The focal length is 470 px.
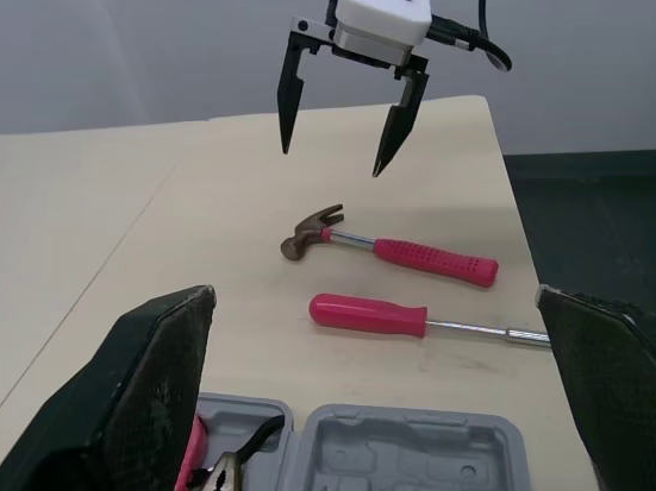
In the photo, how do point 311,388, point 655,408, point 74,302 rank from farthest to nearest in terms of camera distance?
point 74,302, point 311,388, point 655,408

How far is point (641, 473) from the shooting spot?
66 millimetres

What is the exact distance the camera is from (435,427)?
0.836 ft

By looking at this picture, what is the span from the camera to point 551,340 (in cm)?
9.6

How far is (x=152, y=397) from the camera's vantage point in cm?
6.8

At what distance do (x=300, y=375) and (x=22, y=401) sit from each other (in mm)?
203

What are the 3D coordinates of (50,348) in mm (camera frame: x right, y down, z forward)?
(-220, 82, 372)

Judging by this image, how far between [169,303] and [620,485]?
80 millimetres

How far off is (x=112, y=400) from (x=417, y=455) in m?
0.23

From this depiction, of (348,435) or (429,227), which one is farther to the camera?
(429,227)

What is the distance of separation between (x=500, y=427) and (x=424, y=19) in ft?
0.69

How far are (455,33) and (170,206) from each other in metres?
0.36

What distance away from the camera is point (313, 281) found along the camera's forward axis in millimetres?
385

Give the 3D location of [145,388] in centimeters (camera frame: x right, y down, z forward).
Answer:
(-2.6, 2.0, 6.6)

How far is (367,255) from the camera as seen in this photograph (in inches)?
15.79

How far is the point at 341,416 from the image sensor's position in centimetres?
26.7

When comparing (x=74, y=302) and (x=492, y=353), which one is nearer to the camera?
(x=492, y=353)

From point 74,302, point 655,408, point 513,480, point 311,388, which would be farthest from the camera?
point 74,302

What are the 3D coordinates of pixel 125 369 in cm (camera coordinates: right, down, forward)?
(-2.8, 1.7, 6.4)

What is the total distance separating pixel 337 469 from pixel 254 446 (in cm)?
5.1

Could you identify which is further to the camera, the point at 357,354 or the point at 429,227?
the point at 429,227

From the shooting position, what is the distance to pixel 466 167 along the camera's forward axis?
0.48 meters

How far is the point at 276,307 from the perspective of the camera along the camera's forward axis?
0.37m
